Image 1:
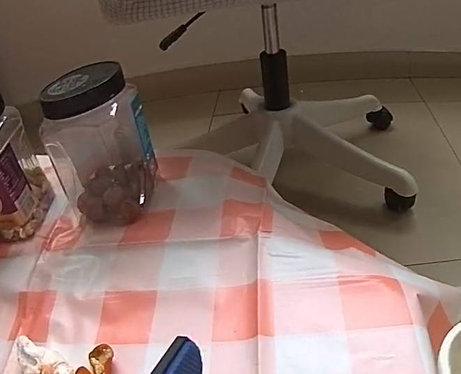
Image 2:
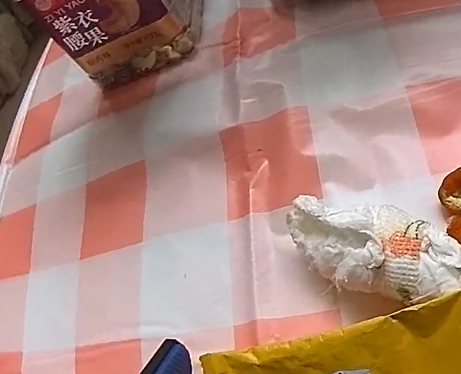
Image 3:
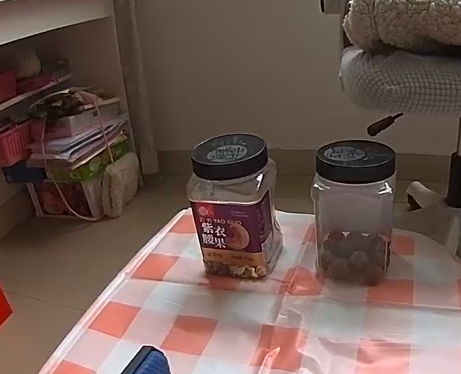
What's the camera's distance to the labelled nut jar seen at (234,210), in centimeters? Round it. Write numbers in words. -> Fifty-one centimetres
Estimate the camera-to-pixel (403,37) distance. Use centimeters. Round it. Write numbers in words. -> Fifty-three centimetres
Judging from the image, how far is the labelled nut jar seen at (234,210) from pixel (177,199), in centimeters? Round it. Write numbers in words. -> Ninety-six centimetres
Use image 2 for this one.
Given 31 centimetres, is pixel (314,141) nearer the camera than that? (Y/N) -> Y
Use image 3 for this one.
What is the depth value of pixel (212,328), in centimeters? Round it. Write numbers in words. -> Forty-eight centimetres
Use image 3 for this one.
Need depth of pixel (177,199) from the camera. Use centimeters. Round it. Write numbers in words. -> One hundred forty-five centimetres
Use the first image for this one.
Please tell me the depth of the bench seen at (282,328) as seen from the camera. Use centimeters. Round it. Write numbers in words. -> Thirty-three centimetres
